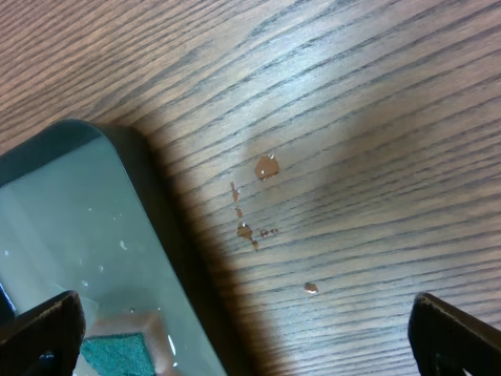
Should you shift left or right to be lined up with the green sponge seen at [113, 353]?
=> left
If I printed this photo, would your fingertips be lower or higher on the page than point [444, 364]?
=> higher
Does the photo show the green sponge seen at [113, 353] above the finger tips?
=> no
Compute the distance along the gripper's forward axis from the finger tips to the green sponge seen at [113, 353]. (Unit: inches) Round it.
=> 3
